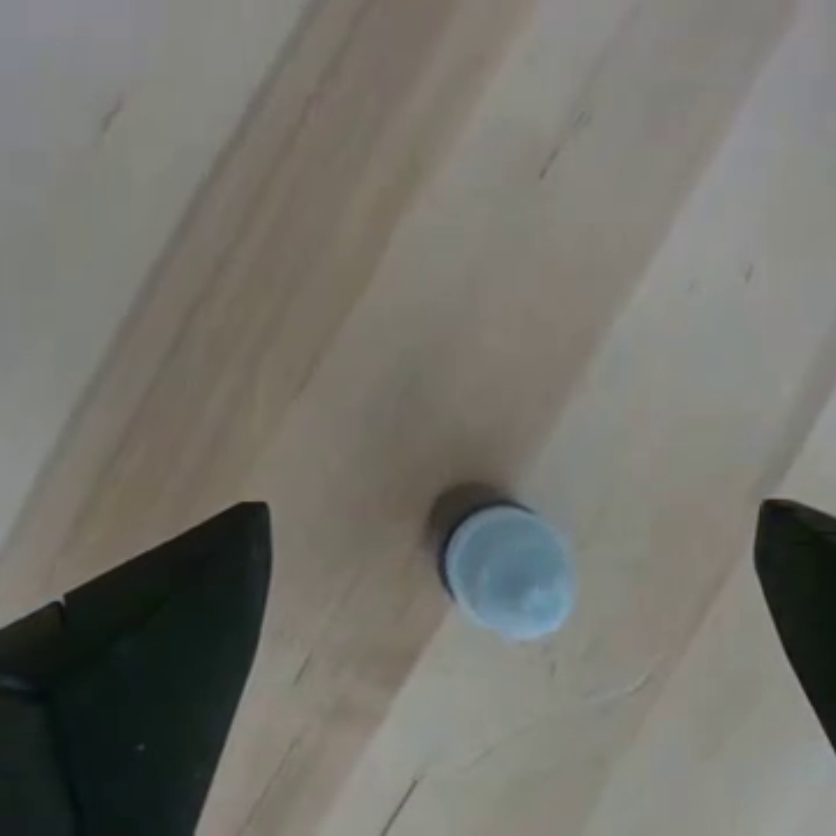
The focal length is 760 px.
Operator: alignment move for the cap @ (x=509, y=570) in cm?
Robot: left by 0.4 cm, then down by 0.1 cm
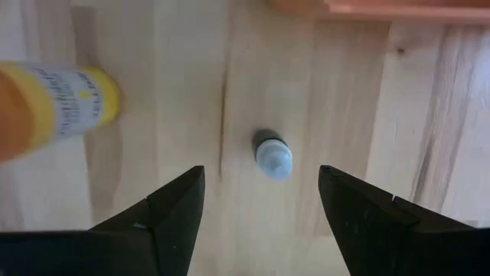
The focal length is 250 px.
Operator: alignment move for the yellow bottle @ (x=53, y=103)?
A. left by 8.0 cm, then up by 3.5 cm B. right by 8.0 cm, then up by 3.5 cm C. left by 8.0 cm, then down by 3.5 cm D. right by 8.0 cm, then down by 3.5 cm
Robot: A.
